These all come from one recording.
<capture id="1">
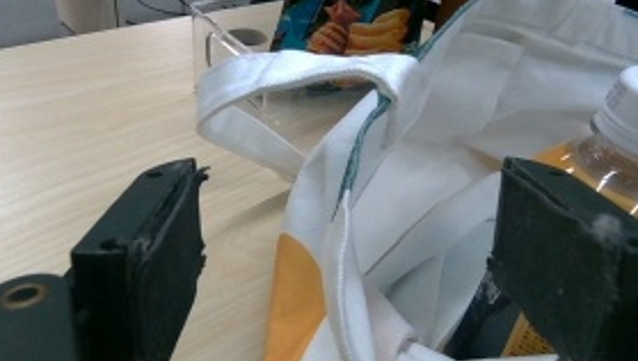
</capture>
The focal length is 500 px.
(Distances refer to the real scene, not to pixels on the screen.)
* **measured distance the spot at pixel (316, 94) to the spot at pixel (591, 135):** 31.5 centimetres
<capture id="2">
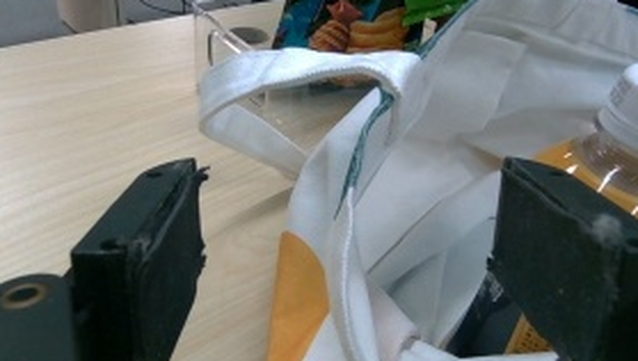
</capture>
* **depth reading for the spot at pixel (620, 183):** 14.6 centimetres
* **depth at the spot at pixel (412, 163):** 33.5 centimetres
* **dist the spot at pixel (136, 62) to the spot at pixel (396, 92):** 36.8 centimetres
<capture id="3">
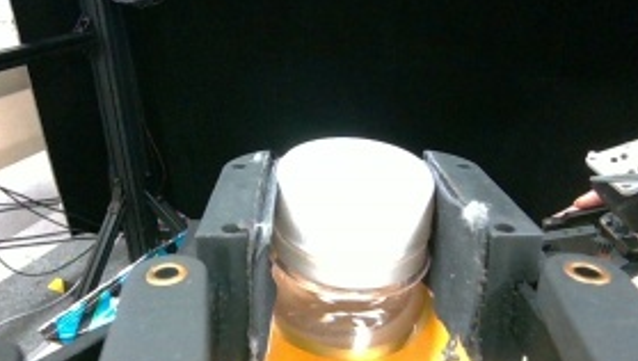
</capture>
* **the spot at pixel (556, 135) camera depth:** 108.2 centimetres
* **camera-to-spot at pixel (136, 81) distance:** 137.9 centimetres
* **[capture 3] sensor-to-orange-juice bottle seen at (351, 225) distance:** 7.8 centimetres
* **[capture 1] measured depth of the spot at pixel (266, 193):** 34.1 centimetres
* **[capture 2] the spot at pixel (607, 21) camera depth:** 28.0 centimetres
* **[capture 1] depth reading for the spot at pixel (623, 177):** 14.5 centimetres
